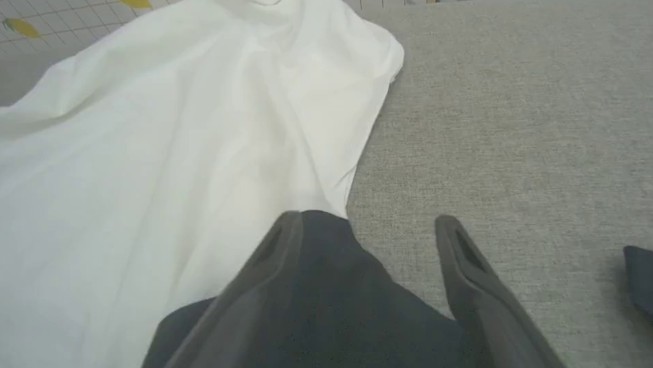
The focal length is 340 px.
Prompt: Need to know the nearer one: the spot at pixel (156, 268) or the spot at pixel (558, 340).
Response: The spot at pixel (558, 340).

Prompt: The spot at pixel (170, 24): more than 12 centimetres from the lens or not?
Response: Yes.

Prompt: Answer this for the image: the spot at pixel (127, 351) closer to the camera than the spot at pixel (573, 93)?
Response: Yes.

Prompt: Does the spot at pixel (502, 241) fall at a range of less than 20 centimetres from the camera?
Response: Yes.

Prompt: The spot at pixel (598, 44) is how far from the camera, in centimeters? Round it.
Response: 21 centimetres.

